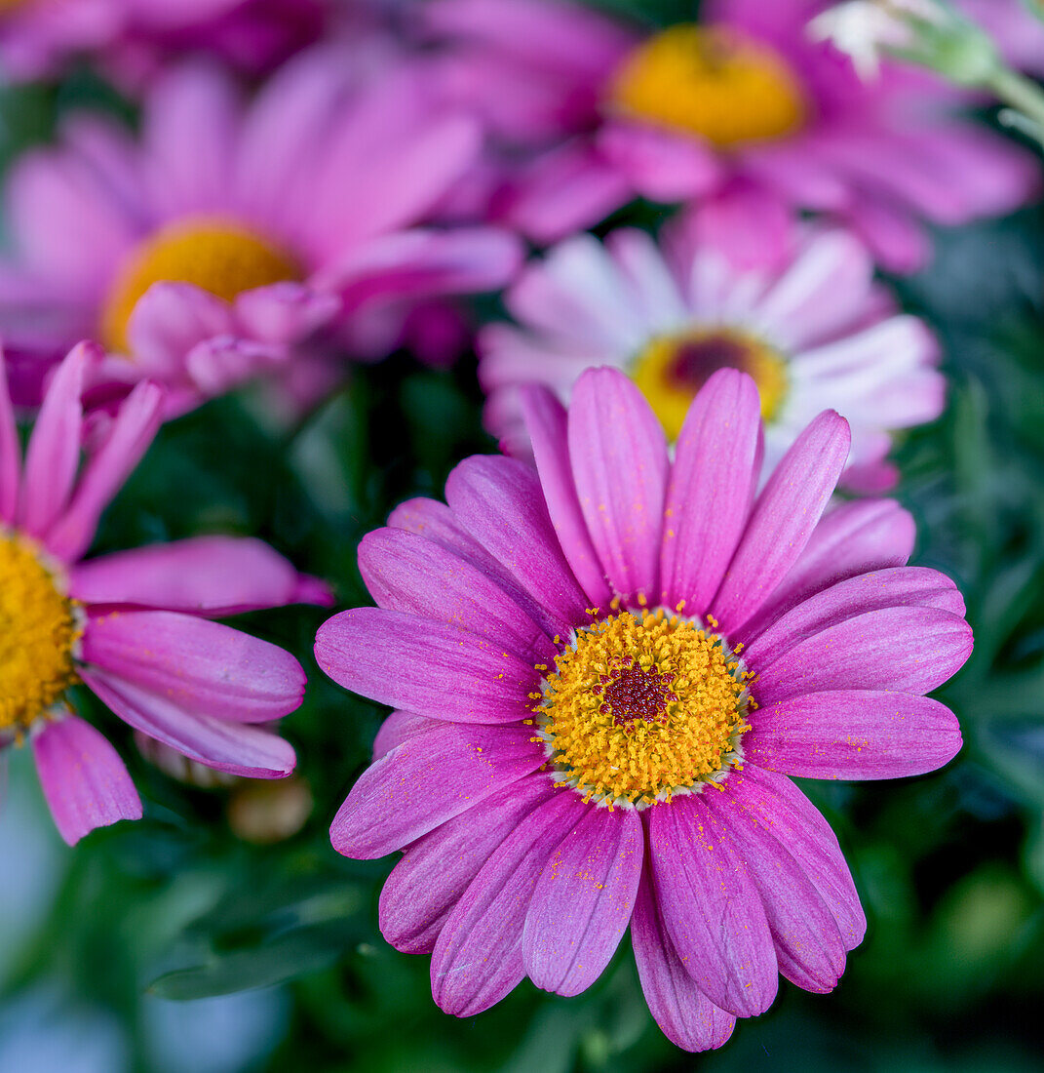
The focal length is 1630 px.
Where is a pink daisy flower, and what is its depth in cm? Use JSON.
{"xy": [637, 707], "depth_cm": 11.9}
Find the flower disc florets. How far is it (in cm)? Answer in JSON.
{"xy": [644, 709], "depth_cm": 11.8}
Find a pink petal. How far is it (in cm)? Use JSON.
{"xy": [196, 577], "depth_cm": 12.2}
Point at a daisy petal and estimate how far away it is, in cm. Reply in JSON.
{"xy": [710, 490], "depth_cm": 11.7}
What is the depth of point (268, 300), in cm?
13.0
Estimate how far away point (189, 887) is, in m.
0.144
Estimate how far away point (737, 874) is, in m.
0.108
